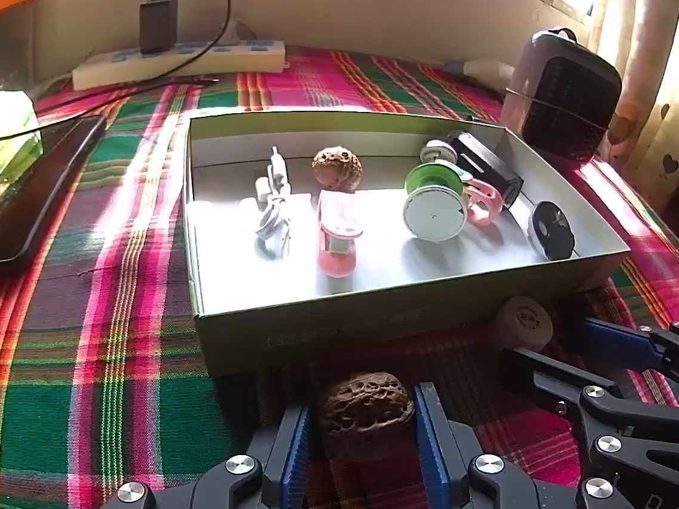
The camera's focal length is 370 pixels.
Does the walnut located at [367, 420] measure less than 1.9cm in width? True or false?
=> False
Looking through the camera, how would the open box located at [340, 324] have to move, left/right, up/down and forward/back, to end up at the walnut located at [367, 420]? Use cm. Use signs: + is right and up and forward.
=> +0.9, -2.7, -2.4
